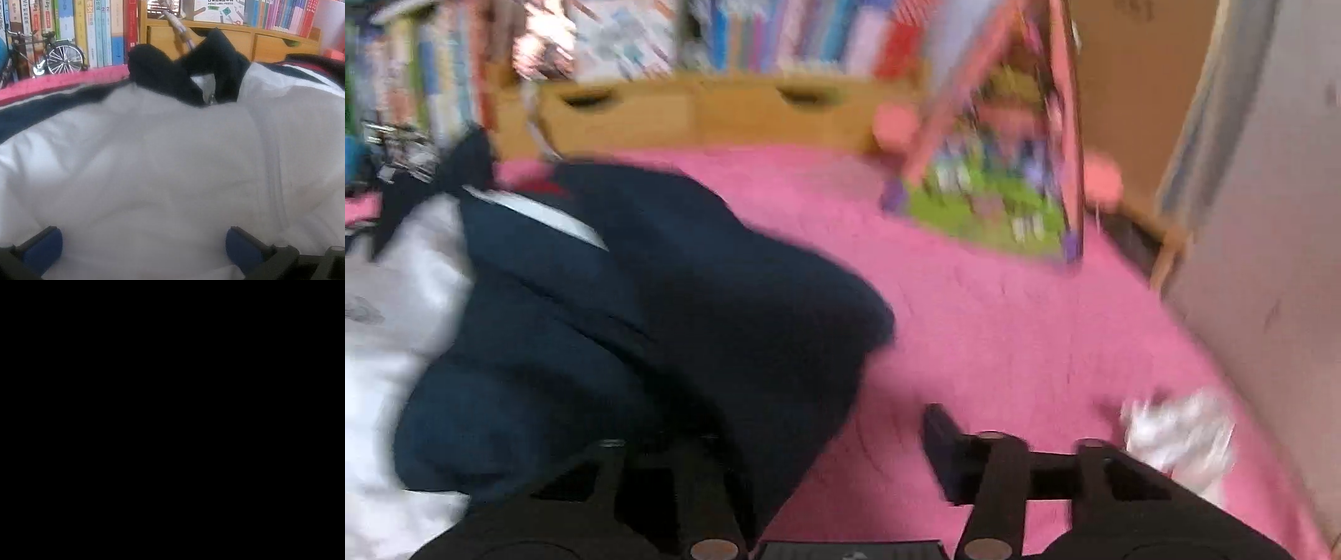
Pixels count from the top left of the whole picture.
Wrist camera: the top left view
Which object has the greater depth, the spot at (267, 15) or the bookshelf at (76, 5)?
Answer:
the spot at (267, 15)
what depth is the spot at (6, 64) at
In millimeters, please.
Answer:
336 millimeters
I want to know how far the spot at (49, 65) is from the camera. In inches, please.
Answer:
14.8 inches
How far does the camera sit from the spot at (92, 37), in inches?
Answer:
17.0 inches
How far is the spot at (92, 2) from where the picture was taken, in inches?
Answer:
15.8 inches
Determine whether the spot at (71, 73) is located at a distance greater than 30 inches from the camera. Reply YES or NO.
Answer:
NO
